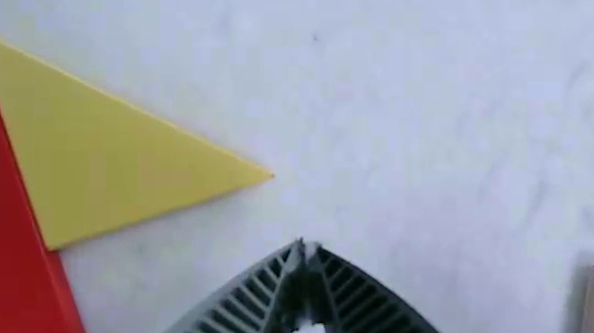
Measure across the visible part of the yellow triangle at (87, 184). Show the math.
True span ≈ 4.4 cm
Edges: (57, 248), (127, 104)
Apparent span = √((127 − 57)² + (248 − 104)²) = 160 px
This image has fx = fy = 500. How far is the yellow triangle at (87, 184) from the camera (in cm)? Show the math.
Distance from the camera = focal length × true span ÷ apparent span = 500 × 4.4 ÷ 160 = 13.8 cm
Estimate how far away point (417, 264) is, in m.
0.15
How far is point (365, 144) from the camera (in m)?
0.15
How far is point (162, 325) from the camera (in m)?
0.14
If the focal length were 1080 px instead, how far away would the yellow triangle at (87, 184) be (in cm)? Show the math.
Distance from the camera = focal length × true span ÷ apparent span = 1080 × 4.4 ÷ 160 = 29.7 cm
